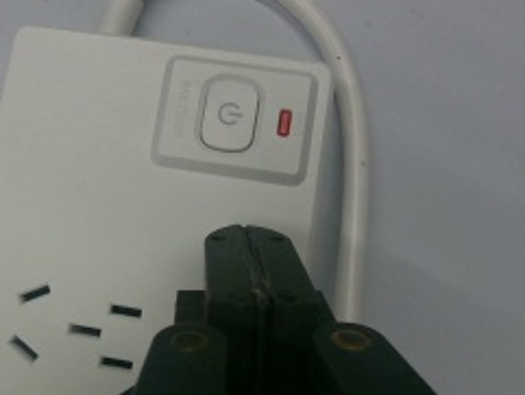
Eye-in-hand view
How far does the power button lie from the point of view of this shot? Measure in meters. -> 0.117 meters.
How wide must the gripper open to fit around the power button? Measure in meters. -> 0.014 meters.
